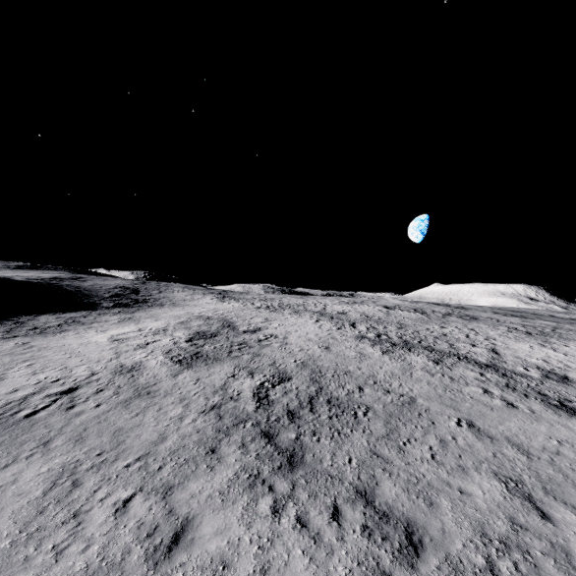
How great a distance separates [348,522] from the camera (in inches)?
327

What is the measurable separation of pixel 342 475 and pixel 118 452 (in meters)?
7.61

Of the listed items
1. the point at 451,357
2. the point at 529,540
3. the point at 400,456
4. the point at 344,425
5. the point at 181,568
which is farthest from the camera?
the point at 451,357

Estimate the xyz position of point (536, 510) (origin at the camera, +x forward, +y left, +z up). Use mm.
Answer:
(8950, -7073, -6389)

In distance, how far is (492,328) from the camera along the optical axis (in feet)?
126

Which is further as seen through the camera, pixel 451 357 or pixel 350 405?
pixel 451 357

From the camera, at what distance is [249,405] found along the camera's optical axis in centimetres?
1455

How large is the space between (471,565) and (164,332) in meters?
27.5

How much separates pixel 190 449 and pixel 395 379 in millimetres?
12444

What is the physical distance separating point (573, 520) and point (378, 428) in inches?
238

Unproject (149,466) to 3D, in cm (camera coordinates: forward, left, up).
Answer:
(1006, 448, -582)

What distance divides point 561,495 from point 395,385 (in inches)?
335

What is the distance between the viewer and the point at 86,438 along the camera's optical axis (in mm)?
11313

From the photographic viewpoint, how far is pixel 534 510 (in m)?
8.94

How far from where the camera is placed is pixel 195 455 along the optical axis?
10.7 metres

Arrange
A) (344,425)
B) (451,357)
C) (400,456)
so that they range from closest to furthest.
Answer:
(400,456) → (344,425) → (451,357)

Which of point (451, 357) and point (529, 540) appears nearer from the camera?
point (529, 540)

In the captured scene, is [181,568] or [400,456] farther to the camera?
[400,456]

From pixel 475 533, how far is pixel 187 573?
7.20 m

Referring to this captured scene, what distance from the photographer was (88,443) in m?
11.0

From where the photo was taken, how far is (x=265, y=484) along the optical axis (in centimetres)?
956

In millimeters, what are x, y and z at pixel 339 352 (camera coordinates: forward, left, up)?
(24112, -3951, -5052)

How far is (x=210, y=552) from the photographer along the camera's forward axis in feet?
23.8
